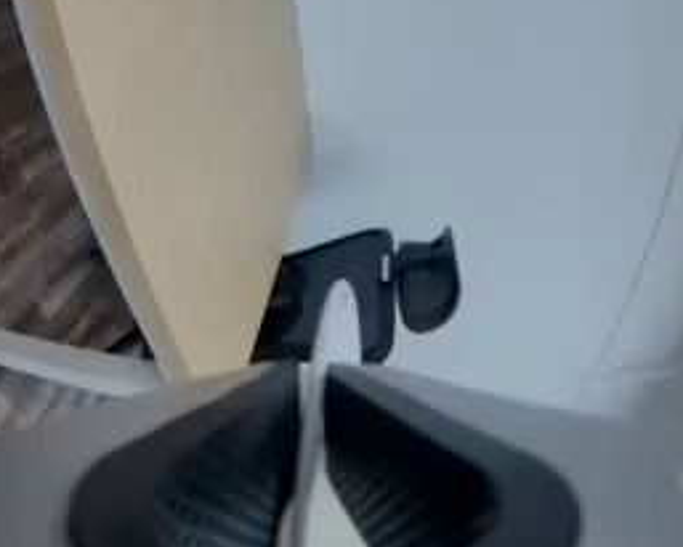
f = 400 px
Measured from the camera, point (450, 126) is 48.8 in away.
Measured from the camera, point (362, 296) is 44.5 in away.
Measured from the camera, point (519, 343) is 76.0 in away.
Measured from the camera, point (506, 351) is 77.6 in away.
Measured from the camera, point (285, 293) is 50.0 in away.
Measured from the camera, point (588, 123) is 47.7 in away.
